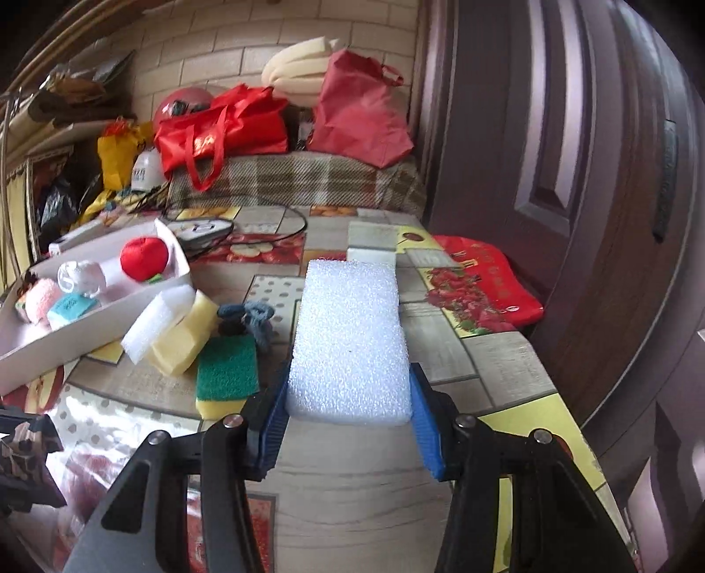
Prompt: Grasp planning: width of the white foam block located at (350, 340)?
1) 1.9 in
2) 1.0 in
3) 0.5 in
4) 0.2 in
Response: 1

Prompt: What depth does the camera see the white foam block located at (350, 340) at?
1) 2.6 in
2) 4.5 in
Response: 2

